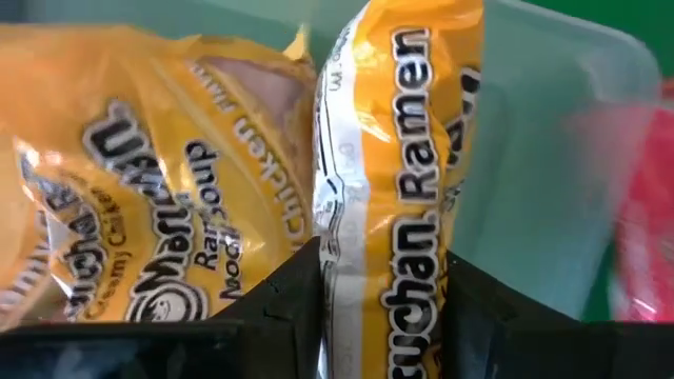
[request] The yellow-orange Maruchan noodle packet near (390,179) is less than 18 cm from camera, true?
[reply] Yes
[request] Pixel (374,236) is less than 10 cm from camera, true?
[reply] Yes
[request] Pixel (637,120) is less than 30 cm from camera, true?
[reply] Yes
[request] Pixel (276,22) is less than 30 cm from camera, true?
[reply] Yes
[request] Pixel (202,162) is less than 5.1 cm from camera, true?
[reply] No
